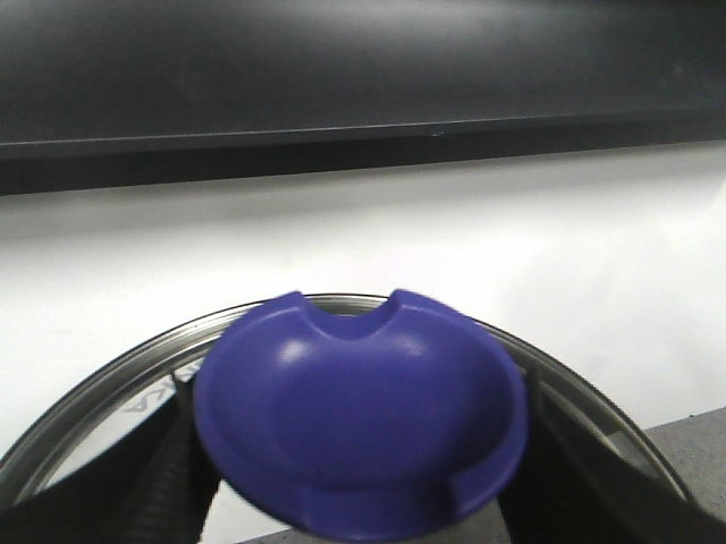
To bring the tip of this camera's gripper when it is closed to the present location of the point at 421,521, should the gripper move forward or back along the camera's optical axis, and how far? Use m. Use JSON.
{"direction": "back", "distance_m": 0.027}

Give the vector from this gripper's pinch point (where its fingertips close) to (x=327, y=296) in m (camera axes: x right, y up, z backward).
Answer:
(-0.012, 0.017, -0.076)

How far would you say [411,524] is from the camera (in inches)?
3.48

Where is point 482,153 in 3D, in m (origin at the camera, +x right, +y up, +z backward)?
(0.062, 0.050, -0.291)

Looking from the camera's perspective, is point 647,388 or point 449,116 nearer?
point 449,116

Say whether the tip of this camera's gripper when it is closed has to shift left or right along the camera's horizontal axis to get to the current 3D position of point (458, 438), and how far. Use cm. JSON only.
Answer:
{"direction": "right", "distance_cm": 1.9}

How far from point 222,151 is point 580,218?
281 mm

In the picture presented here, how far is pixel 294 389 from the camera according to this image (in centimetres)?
11.5

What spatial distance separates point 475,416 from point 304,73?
0.645 feet

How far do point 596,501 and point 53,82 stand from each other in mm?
239

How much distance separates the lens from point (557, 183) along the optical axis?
0.395m

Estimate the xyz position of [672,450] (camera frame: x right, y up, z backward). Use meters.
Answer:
(0.285, -0.186, -0.523)

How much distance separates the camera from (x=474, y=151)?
0.947ft

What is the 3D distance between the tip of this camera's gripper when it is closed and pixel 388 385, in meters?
0.007

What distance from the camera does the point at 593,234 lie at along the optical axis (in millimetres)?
424

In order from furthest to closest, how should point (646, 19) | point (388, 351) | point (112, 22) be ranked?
1. point (646, 19)
2. point (112, 22)
3. point (388, 351)

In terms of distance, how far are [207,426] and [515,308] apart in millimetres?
358

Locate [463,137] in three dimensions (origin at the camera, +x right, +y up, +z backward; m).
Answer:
(0.050, 0.056, -0.280)

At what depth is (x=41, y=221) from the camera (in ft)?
0.953

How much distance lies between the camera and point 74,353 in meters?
0.319

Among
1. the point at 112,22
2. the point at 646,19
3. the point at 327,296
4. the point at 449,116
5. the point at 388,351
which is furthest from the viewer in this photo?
the point at 646,19

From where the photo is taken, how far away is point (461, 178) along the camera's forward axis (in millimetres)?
368

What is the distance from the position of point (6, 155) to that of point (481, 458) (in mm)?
203

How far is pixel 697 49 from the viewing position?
340 millimetres

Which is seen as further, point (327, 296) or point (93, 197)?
point (93, 197)

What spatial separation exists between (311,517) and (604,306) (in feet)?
1.385

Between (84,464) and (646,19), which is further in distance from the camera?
(646,19)
